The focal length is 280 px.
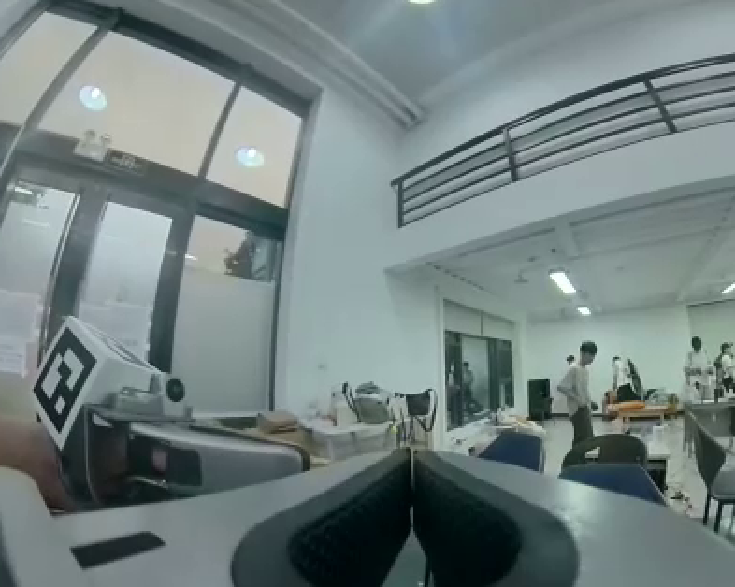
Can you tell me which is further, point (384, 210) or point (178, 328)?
point (384, 210)

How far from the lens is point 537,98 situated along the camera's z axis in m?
2.72

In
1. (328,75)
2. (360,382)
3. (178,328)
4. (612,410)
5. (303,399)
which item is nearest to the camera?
(178,328)

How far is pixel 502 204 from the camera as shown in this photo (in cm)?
266.1

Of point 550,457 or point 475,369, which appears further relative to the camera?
point 475,369

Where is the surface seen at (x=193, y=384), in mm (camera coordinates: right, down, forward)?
(-1640, 818, 2407)

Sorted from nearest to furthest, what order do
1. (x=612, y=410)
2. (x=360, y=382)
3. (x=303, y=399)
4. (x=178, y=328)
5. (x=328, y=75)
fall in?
(x=178, y=328) < (x=303, y=399) < (x=360, y=382) < (x=328, y=75) < (x=612, y=410)

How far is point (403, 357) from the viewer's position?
376.7cm

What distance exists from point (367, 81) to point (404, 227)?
94.58 inches

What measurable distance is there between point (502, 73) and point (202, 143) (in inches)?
156.73

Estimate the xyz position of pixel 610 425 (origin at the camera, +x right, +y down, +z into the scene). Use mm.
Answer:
(5700, 3129, 4833)

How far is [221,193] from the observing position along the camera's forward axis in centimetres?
284.3

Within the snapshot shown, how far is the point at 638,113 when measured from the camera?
70.94 inches

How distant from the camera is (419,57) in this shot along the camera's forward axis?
3421 mm

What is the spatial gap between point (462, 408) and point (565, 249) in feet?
11.39

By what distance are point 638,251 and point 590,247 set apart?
0.81 m

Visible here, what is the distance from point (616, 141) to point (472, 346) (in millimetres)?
4355

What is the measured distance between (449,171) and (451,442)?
422.3 cm

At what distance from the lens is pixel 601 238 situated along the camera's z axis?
2802mm

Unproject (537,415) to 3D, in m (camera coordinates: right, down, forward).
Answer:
(4.104, 3.003, 5.768)

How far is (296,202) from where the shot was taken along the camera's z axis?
323.4 centimetres

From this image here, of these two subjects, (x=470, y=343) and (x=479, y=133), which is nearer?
(x=479, y=133)

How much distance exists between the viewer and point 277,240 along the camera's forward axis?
323.1cm
